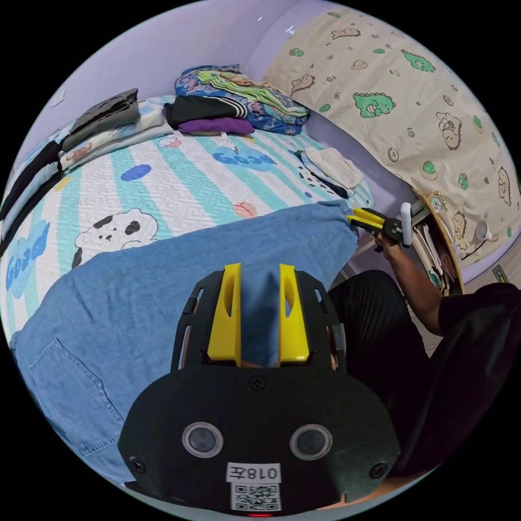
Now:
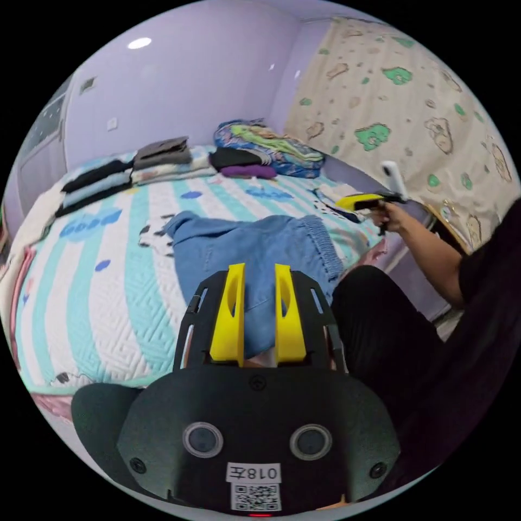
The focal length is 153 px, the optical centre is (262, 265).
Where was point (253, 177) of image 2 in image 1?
[223, 134]
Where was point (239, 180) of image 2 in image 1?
[203, 139]
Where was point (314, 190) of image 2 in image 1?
[298, 153]
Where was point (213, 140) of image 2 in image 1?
[172, 89]
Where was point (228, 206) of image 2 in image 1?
[191, 185]
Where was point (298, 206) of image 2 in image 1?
[282, 177]
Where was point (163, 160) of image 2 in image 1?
[100, 126]
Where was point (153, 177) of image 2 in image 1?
[87, 153]
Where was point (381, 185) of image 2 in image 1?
[372, 156]
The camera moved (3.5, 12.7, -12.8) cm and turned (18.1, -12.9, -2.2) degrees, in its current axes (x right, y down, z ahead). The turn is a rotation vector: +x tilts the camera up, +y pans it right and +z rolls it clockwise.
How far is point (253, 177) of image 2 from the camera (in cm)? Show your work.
In image 1: (223, 134)
Lens distortion: too large to triangulate
Depth ~ 77.9 cm
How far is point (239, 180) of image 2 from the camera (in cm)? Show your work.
In image 1: (203, 139)
Lens distortion: too large to triangulate
Depth ~ 72.0 cm
